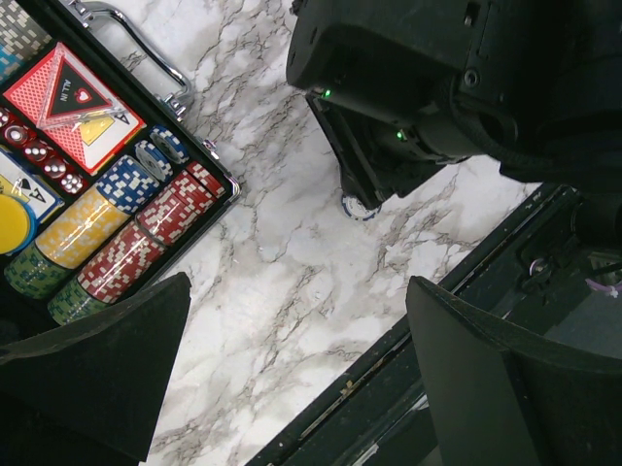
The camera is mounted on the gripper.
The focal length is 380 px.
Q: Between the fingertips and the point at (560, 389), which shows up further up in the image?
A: the fingertips
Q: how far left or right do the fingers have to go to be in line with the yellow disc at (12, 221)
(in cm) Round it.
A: 24 cm to the left
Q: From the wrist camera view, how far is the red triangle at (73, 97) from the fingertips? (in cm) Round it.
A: approximately 29 cm
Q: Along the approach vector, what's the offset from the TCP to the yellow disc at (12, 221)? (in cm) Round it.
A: approximately 13 cm
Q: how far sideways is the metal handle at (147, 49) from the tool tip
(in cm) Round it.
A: 15 cm to the left
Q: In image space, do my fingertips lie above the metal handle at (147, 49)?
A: no
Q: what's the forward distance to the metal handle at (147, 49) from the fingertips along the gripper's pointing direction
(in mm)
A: approximately 277 mm
